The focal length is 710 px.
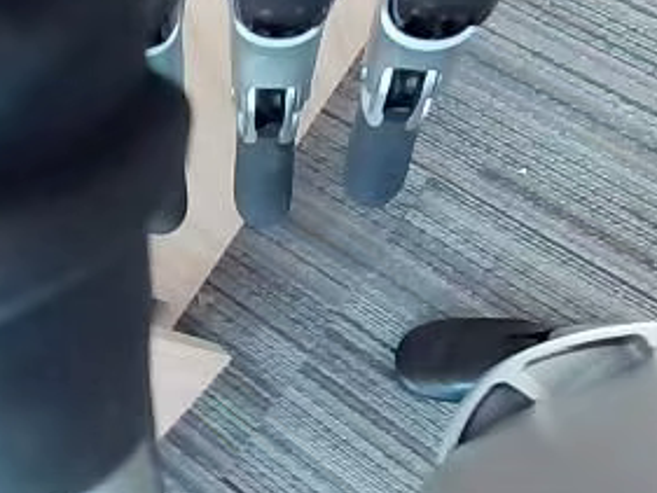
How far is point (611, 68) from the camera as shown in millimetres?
627

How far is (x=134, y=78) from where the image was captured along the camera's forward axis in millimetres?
54

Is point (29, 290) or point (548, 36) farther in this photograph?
point (548, 36)

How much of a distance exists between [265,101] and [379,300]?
45.5 centimetres

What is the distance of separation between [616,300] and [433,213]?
150 millimetres

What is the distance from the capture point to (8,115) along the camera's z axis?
0.04 meters

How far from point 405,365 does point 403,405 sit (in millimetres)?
34

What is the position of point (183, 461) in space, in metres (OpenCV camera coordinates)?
(-0.125, 0.189, 0.596)

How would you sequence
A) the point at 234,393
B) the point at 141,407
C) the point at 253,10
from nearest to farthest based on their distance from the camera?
the point at 141,407
the point at 253,10
the point at 234,393

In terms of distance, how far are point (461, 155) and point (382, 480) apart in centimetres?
27.1

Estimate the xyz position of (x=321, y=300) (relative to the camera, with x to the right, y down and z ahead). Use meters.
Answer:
(-0.006, 0.046, 0.614)

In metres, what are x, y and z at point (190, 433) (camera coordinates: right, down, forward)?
(-0.119, 0.164, 0.601)

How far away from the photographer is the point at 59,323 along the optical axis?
50mm

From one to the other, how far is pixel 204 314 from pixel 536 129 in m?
0.30

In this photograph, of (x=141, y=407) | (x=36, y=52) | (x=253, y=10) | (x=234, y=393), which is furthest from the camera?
(x=234, y=393)

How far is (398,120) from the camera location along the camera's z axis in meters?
0.17

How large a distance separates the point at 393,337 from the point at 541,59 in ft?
0.80

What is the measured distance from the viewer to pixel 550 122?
24.55 inches

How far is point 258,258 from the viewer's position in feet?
2.06

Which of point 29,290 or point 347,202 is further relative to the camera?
point 347,202

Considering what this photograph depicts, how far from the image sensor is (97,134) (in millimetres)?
51

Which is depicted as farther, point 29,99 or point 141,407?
point 141,407

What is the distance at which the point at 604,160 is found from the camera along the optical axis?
61.3cm
